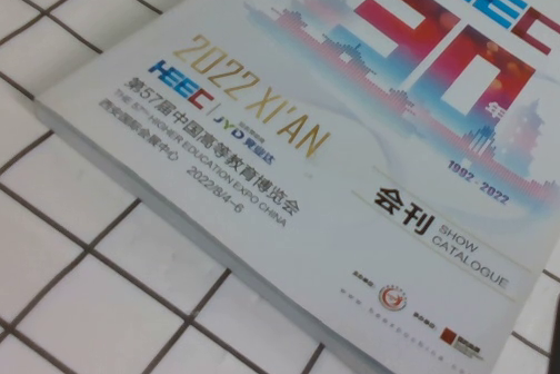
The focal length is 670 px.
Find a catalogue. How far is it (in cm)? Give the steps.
Pixel: (349, 133)
Edge pixels: (184, 3), (557, 241)
Apparent size = sqrt((557 - 184)^2 + (241 - 3)^2) = 442 px
Physical size: about 21.0 cm
Depth = focal length * physical size / apparent size = 670 * 21.0 / 442 = 31.8 cm
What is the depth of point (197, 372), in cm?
25.2
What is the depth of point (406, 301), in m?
0.273
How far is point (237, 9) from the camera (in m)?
0.338
